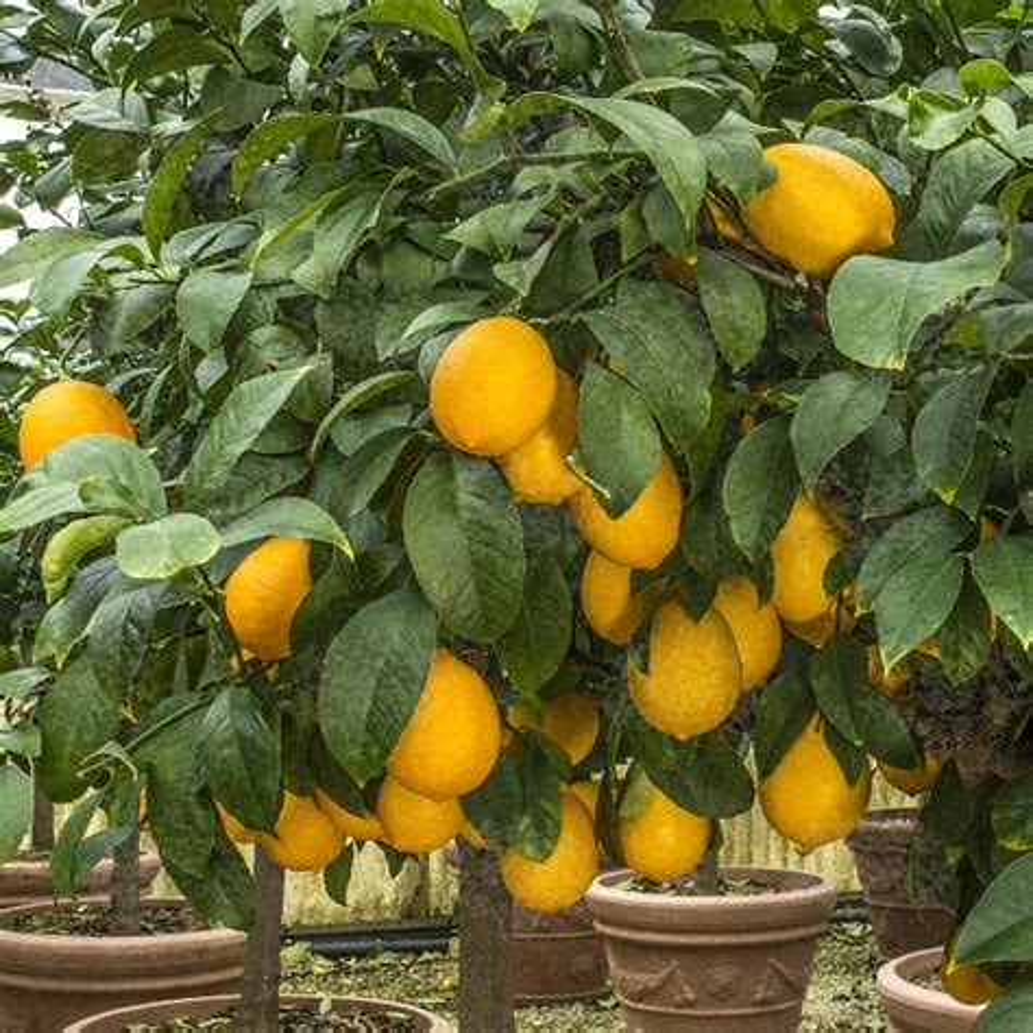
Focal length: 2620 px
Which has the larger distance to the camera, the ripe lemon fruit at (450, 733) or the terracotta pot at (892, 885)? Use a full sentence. For the ripe lemon fruit at (450, 733) versus the terracotta pot at (892, 885), the deeper object is the terracotta pot.
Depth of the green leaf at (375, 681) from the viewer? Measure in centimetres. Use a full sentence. Measured from the camera, the green leaf at (375, 681) is 153.8 cm away.
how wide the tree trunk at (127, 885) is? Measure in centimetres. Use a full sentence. The tree trunk at (127, 885) is approximately 3.1 cm in width.
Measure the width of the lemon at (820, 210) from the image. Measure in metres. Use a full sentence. The estimated width of the lemon at (820, 210) is 0.075 m.
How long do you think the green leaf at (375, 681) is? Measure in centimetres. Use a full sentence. A ruler laid along the green leaf at (375, 681) would read about 11.0 cm.
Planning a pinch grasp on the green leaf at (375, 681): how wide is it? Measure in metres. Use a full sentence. The width across the green leaf at (375, 681) works out to 0.060 m.
